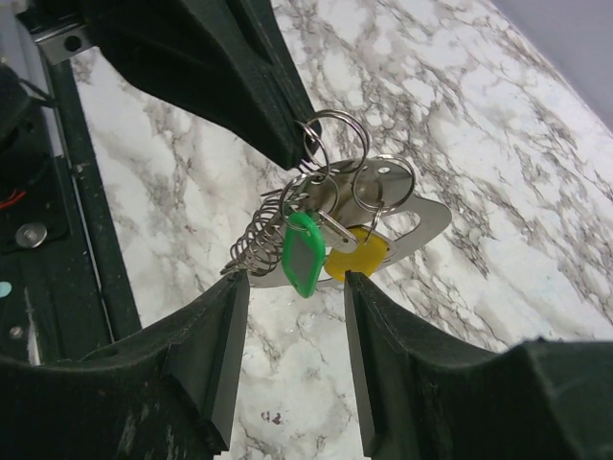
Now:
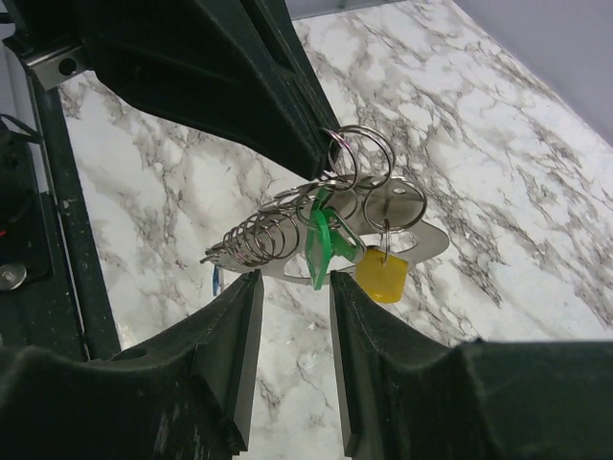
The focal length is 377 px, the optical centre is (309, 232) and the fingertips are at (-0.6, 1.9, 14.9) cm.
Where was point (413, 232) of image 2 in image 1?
[412, 210]
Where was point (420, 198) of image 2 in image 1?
[407, 176]
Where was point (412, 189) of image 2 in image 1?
[399, 167]
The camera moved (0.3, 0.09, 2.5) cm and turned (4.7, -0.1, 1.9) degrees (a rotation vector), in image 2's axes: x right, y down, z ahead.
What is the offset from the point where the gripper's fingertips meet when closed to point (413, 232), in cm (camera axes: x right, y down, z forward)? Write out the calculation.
In image 1: (412, 210)
Lens distortion: small
Without the rotation = (412, 210) rotated by (-4.7, 0.1, -1.9) degrees = (412, 238)
Parallax in y = 238 − 232 = 6 px, too small to triangulate
Estimated depth ≈ 15.7 cm
Right of the camera = (x − centre x) × depth ÷ focal length = (413 − 309) × 15.7 ÷ 377 = 4.3 cm
Down from the camera = (y − centre y) × depth ÷ focal length = (232 − 232) × 15.7 ÷ 377 = 0.0 cm
Offset = (right, down, depth) − fingertips = (4.3, 0.0, 15.7) − (-0.6, 1.9, 14.9) = (4.9, -1.9, 0.8) cm
Would the fingertips close on that exact spot? no
